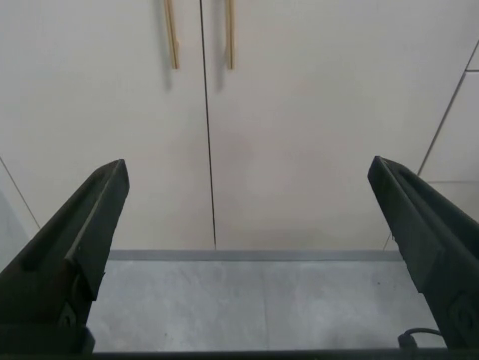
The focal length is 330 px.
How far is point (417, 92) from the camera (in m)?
0.525
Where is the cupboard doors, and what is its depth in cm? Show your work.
Location: (307, 120)
Endpoints: (210, 124), (438, 124)
Size in pixels = 438 − 210 = 228 px
Physical size ≈ 40.3 cm
Distance from the camera = focal length × physical size ÷ size in pixels = 330 × 40.3 ÷ 228 = 58.3 cm
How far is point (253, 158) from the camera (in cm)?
61.3
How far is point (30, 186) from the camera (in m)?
0.651
